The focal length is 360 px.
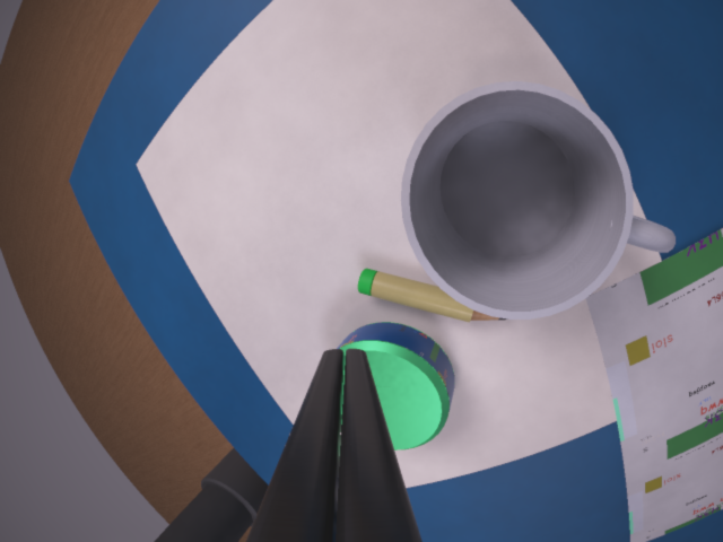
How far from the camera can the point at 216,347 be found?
0.30 metres

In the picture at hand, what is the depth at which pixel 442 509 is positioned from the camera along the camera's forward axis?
0.877ft

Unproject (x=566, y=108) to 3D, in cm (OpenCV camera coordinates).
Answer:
(6.9, -5.4, 9.8)

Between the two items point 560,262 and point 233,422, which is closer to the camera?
point 560,262

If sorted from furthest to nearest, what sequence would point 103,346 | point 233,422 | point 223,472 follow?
point 103,346 → point 223,472 → point 233,422

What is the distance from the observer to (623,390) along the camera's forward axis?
0.18 metres

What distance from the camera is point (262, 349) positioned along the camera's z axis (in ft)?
0.90

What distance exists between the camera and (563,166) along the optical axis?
163 mm

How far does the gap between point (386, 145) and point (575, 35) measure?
13.1cm

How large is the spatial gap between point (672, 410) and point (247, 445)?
38.3 centimetres

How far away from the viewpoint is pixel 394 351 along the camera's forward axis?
195 mm

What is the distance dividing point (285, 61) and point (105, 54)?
7.229ft

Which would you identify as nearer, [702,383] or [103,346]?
[702,383]

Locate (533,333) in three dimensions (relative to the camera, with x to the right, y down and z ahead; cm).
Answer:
(10.4, 3.8, 19.8)

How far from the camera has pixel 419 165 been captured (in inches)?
4.88

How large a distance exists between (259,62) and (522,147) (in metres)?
0.18

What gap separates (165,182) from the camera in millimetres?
266
